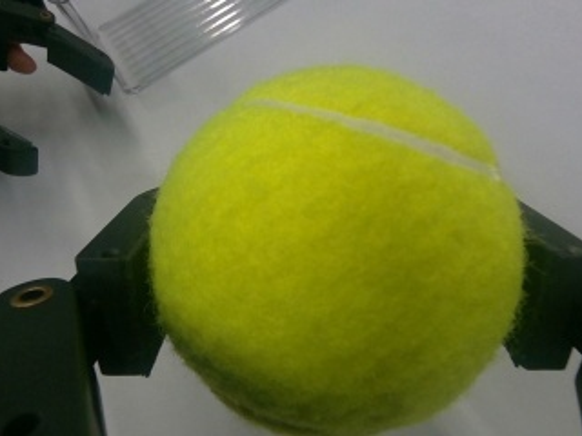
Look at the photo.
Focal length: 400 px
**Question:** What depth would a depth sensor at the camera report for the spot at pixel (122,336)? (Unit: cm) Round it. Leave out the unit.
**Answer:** 8

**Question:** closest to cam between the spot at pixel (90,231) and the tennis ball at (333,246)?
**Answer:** tennis ball at (333,246)

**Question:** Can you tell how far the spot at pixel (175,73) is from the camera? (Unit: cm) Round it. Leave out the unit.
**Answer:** 28

